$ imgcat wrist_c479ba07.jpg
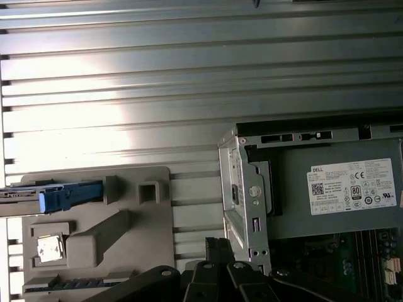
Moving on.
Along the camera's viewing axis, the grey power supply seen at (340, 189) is 218 mm out.
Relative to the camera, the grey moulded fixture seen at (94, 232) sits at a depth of 236 mm.
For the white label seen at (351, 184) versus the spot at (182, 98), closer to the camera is the white label seen at (351, 184).
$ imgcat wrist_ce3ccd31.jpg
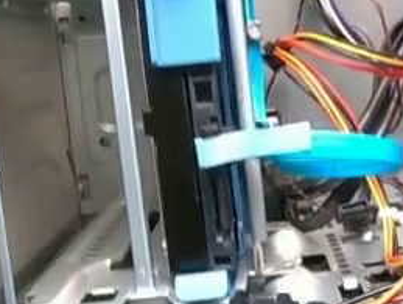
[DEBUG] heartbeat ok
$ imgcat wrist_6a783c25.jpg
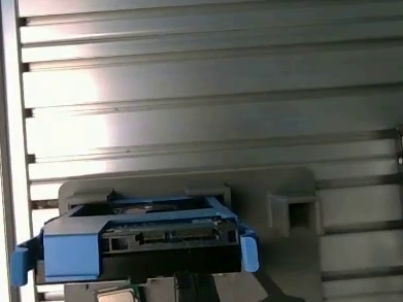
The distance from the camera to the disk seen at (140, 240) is 197 mm.
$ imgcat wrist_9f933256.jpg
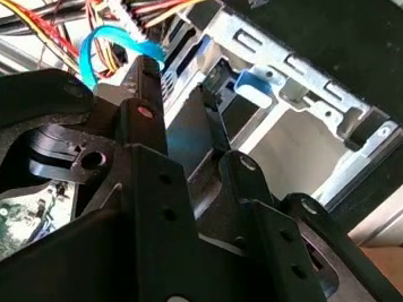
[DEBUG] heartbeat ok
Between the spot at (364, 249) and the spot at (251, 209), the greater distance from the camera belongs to the spot at (364, 249).
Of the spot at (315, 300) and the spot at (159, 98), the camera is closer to the spot at (315, 300).
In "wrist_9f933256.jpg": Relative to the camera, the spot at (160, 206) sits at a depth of 85 mm.
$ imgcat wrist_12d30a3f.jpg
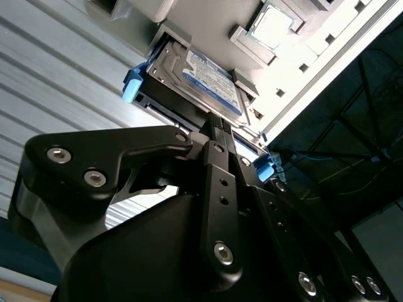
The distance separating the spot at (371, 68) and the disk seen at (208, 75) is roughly 1186 mm.
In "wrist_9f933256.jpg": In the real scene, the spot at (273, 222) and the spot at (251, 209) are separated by 6 mm, point to point.
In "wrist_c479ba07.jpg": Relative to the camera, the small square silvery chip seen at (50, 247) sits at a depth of 347 mm.
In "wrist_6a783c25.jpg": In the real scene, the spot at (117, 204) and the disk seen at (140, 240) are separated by 116 mm, point to point.
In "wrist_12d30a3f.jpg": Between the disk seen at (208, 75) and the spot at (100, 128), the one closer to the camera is the disk seen at (208, 75).
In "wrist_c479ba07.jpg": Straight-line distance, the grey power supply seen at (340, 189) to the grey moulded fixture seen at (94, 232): 229 mm.
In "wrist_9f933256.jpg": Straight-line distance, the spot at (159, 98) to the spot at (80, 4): 153 mm.
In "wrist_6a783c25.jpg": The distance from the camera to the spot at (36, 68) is 342 mm.
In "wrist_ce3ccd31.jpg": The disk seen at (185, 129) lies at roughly 196 mm from the camera.
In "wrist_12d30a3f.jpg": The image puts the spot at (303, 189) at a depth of 1463 mm.
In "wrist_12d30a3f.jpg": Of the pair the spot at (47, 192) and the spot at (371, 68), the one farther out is the spot at (371, 68).
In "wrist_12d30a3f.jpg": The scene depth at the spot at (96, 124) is 345 mm.
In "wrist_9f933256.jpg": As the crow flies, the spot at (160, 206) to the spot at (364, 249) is 451 mm.
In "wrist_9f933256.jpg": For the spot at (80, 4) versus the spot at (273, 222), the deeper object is the spot at (80, 4).
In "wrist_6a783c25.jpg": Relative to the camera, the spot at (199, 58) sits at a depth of 352 mm.
